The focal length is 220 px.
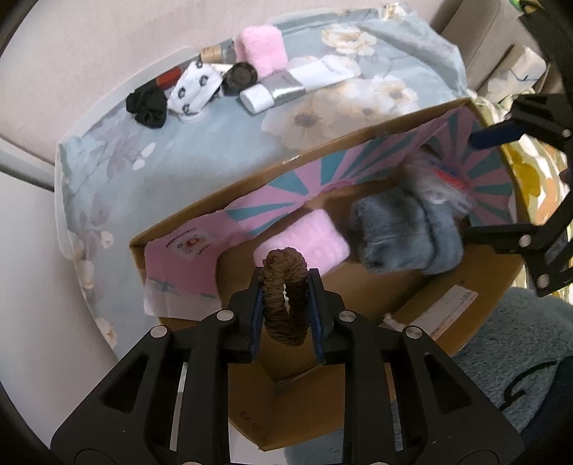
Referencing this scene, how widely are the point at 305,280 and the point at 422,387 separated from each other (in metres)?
0.079

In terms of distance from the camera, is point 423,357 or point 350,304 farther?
point 350,304

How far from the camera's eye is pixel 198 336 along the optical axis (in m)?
0.063

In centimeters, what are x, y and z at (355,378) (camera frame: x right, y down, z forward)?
(1.9, 4.0, 4.9)

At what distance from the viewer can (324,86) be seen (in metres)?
0.235

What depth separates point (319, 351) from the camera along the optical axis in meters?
0.068

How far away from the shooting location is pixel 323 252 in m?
0.197

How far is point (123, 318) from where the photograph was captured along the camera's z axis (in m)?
0.196

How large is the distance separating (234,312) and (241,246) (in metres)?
0.142

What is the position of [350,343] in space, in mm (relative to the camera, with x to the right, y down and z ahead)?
(21, 36, 65)

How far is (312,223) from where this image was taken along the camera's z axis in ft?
0.652

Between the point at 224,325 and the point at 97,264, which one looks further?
the point at 97,264

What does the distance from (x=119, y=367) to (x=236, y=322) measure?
0.047 m

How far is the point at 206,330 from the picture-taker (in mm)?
67

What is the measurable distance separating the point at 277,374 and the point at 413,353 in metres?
0.189

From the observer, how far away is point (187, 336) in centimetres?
7.0

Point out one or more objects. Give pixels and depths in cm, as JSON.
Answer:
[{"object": "brown hair scrunchie", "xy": [285, 286], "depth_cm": 11.1}, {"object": "open cardboard box", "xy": [412, 286], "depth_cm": 22.2}]

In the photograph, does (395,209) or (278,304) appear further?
(395,209)
